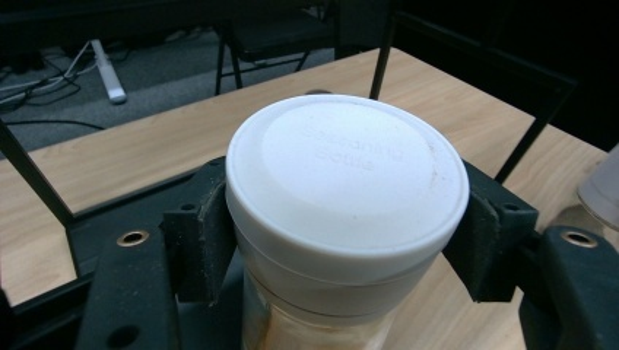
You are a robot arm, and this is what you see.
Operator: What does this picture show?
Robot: A white-lidded seasoning bottle sits between the black jaws of a gripper, above a light wooden table with a dark chair and cables in the background.
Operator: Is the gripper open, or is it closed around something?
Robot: Closed around the container
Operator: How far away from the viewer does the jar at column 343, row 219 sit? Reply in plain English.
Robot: 5.5 cm or so.
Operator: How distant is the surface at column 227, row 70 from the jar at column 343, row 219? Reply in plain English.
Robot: My estimate is 177.7 cm.
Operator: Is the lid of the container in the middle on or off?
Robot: On
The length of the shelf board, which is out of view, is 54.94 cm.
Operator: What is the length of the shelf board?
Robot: 54.94 cm
